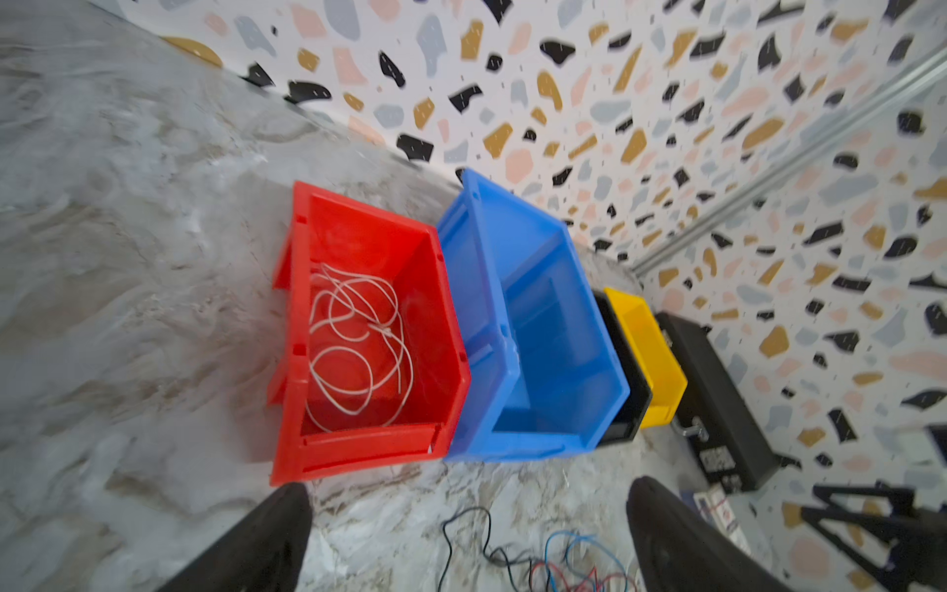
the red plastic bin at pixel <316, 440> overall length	18 centimeters
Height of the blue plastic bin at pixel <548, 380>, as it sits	11 centimeters
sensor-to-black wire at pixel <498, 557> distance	28 centimeters
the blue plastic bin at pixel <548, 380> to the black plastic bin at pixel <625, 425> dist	12 centimeters
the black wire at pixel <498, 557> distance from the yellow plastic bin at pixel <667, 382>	36 centimeters
